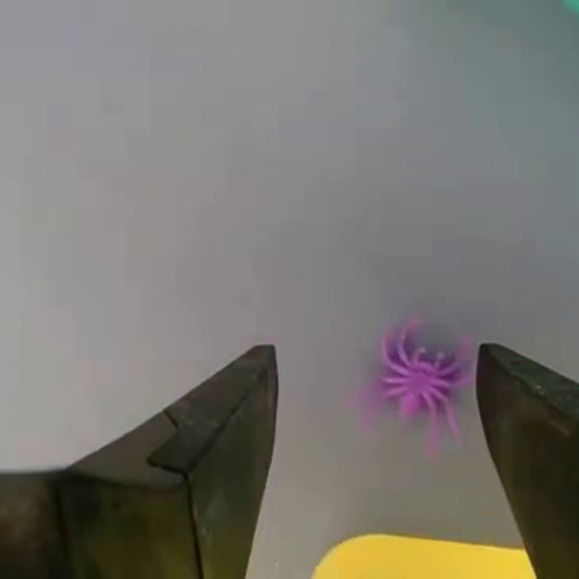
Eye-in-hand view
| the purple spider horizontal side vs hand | Right. |
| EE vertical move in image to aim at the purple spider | Down. |
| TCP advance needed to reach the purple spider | 2.0 centimetres. |
